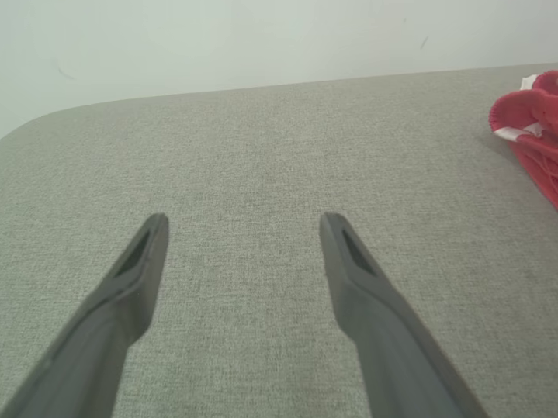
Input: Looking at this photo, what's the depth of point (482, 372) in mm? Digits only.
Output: 188
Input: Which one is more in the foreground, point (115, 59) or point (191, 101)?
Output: point (191, 101)
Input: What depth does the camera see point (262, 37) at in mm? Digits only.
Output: 625
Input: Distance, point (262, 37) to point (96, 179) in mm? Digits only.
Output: 413
